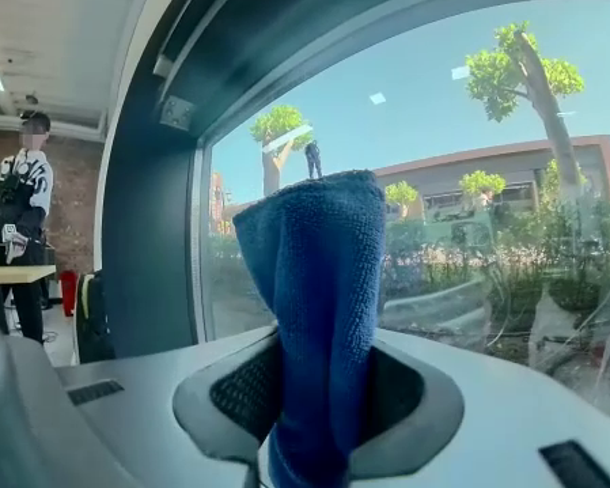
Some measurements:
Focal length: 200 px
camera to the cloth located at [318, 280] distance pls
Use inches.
3.1 inches
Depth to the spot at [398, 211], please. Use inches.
5.5 inches
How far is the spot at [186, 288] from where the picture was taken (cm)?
27.7 centimeters
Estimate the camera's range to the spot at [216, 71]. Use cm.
17.4 centimeters
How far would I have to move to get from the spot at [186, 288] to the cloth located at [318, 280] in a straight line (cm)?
27.2 centimeters
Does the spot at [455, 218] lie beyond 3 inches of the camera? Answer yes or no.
Yes
